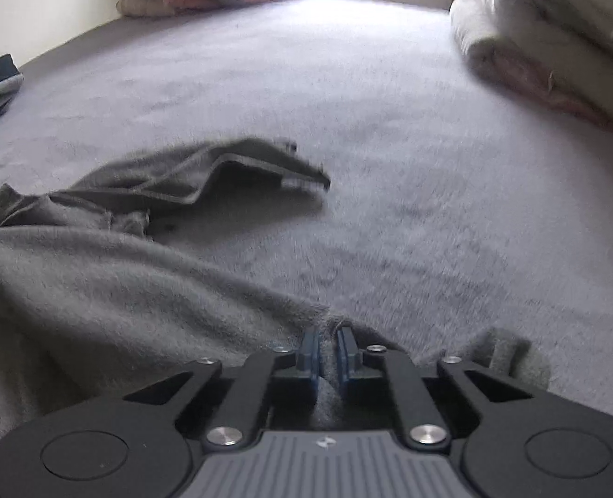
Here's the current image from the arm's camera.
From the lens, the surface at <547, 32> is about thirty-seven centimetres away.
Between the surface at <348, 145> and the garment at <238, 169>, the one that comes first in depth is the garment at <238, 169>.
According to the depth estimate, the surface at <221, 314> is fourteen centimetres from the camera.
